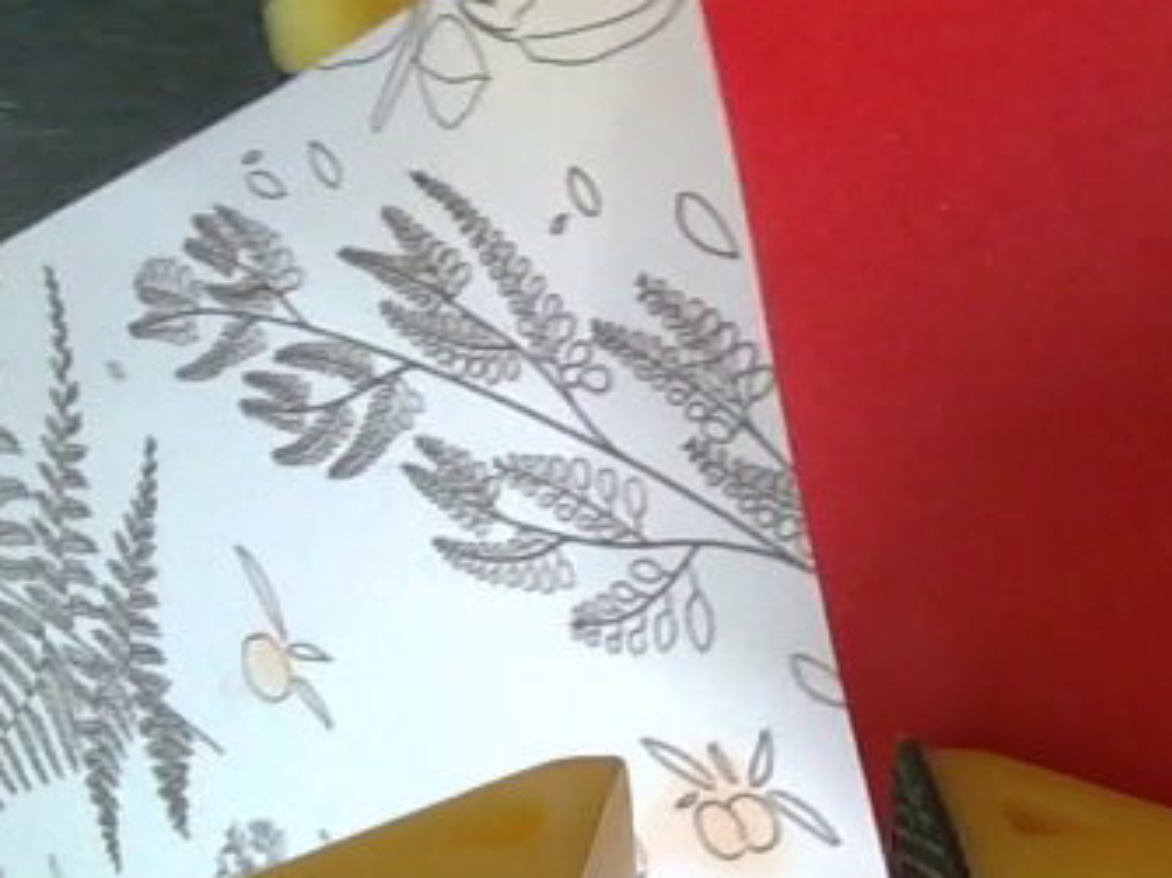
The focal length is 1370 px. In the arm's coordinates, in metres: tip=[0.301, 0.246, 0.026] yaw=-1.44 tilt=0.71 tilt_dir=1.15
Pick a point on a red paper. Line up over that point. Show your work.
Red paper: at (1096, 155)
Going straight down, the gripper lands at: (870, 748)
Gap right in the picture ≈ 0.020 m
Gap up in the picture ≈ 0.045 m
Picture right, in the arm's axes = (cos(yaw), sin(yaw)) = (cos(-1.44), sin(-1.44)) = (0.130, -0.991)
Picture up, in the arm's axes = (-sin(yaw), cos(yaw)) = (0.991, 0.130)
Move = gap right * picture right + gap up * picture up = 0.020 * (0.130, -0.991) + 0.045 * (0.991, 0.130) = (0.047, -0.014) m
Target = tip + move = (0.301, 0.246) + (0.047, -0.014) = (0.348, 0.232) m
Distance to move = sqrt(0.047^2 + (-0.014)^2) = 0.049 m
Lined up to begin with (within 0.02 m)? 0.049 >= 0.02, so no
